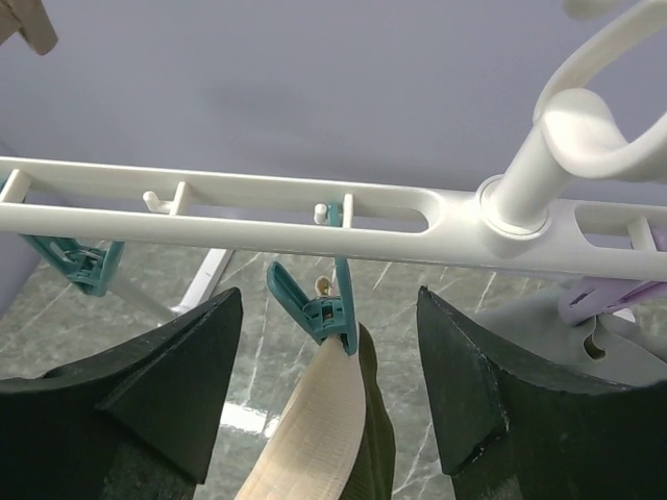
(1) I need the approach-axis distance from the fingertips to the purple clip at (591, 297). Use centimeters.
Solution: about 2.3 cm
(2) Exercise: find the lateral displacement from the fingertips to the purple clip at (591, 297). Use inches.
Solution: right by 4.8 in
